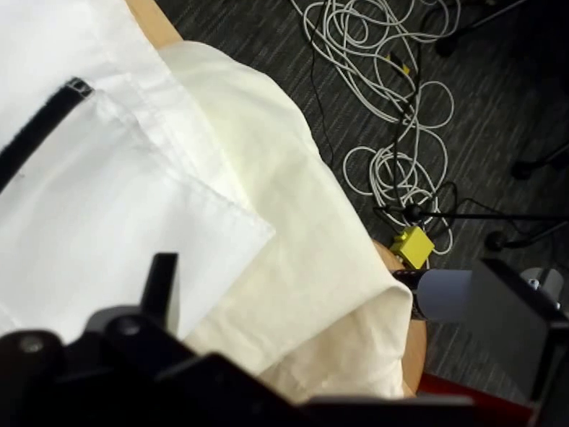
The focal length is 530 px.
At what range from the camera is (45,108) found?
0.221 m

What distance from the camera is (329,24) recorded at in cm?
158.5

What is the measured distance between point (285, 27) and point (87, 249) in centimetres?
139.2

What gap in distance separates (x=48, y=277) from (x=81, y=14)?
181 millimetres

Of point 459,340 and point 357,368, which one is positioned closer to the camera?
point 357,368

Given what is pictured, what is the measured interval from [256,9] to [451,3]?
2.437ft

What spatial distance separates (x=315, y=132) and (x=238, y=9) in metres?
0.404

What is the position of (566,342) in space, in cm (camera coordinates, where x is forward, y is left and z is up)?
(12.2, -6.1, -2.8)

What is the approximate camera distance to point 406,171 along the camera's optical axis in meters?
1.703

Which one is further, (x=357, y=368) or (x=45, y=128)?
(x=357, y=368)

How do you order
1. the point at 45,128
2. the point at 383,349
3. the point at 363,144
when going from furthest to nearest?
the point at 363,144
the point at 383,349
the point at 45,128

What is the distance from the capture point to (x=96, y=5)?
331mm

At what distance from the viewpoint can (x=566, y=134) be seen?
6.911 feet

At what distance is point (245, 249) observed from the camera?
11.21 inches

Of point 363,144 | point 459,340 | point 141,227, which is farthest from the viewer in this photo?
point 459,340

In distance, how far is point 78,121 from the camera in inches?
8.83

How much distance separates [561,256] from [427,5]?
1.036 meters

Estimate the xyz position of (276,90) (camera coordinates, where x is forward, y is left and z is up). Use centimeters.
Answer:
(35.7, 0.6, 8.2)

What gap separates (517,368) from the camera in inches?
5.50

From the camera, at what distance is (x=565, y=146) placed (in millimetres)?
1977

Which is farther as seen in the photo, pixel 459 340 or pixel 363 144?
pixel 459 340

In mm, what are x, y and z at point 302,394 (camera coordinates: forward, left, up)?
(348, -11, -118)

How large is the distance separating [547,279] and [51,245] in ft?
2.020
